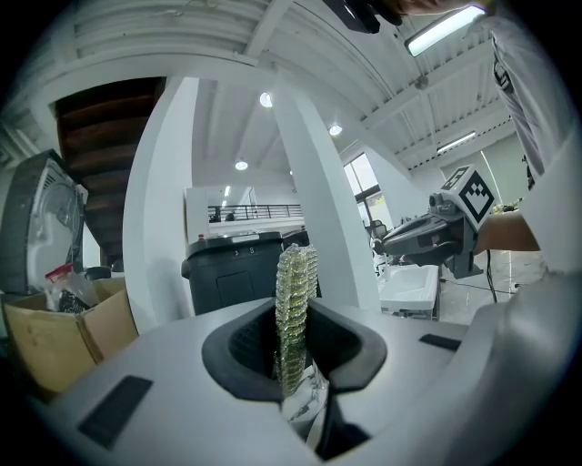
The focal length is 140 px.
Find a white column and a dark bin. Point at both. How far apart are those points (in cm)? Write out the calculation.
White column: pixel (318, 183), depth ≈ 69.2 cm
Dark bin: pixel (237, 278), depth ≈ 60.9 cm
Difference across the image ≈ 61.6 cm
Depth difference = 69.2 - 60.9 = 8.3 cm
Distance = √(difference across the image² + depth difference²) = √(61.6² + 8.3²) = 62.2 cm
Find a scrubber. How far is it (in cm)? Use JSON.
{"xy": [296, 310], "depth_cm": 8.2}
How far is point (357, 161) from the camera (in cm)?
503.5
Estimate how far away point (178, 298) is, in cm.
68.1
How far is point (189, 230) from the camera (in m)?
1.437
